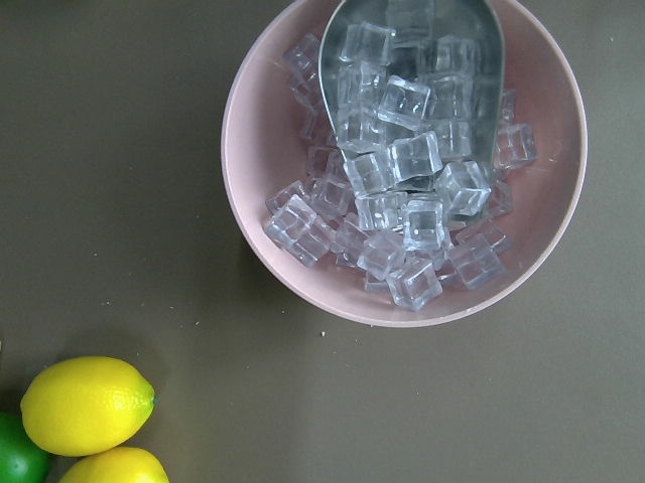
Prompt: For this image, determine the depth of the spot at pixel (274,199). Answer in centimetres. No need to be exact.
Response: Looks like 31 centimetres.

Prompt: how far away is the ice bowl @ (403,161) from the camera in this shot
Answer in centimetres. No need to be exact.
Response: About 26 centimetres from the camera.

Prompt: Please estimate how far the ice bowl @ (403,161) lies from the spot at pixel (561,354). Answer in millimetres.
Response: Estimated: 204 millimetres.

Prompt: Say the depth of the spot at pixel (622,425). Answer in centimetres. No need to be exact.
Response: Estimated at 34 centimetres.

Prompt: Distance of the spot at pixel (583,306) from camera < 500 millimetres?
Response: Yes

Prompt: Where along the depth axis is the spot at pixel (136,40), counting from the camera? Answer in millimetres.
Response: The depth is 366 millimetres.

